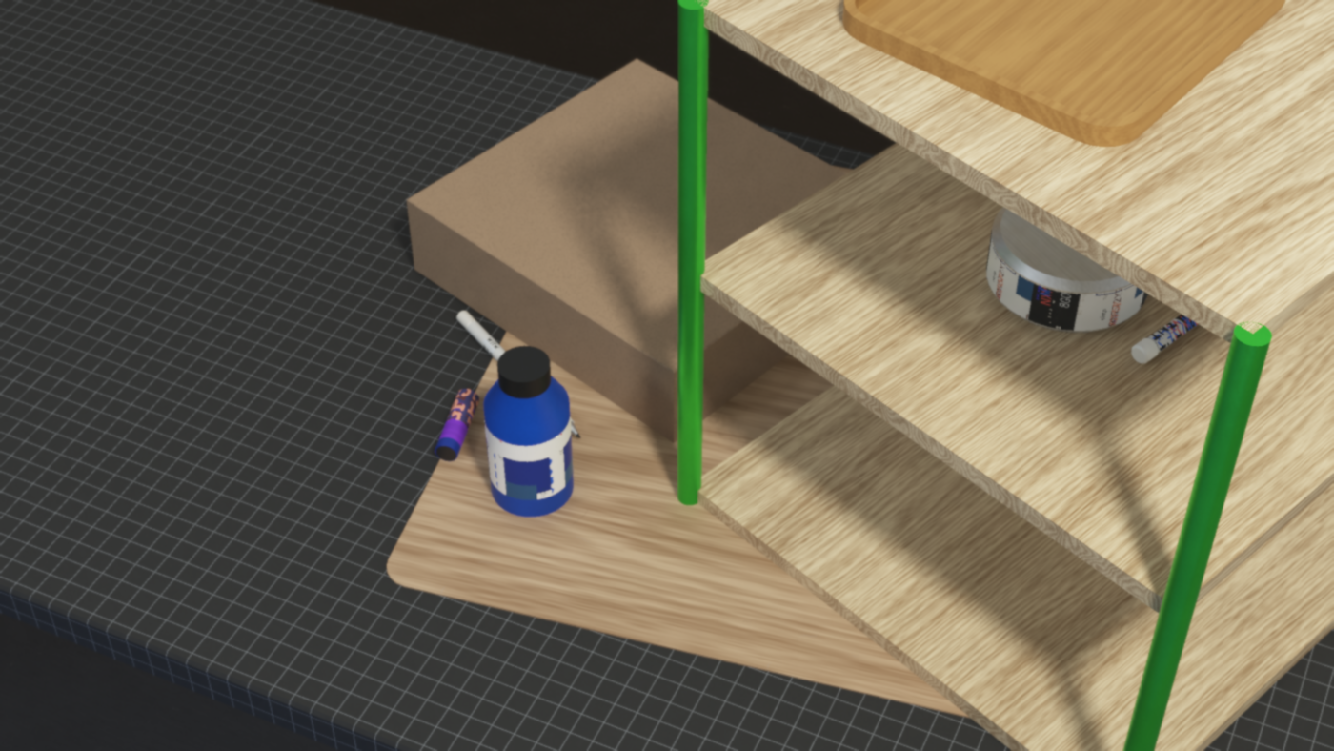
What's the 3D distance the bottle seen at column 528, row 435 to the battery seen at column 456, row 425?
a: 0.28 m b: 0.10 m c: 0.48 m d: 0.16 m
b

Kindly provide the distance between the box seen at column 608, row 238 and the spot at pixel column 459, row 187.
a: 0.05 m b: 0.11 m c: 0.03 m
b

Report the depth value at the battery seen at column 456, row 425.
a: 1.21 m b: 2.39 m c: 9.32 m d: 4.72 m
a

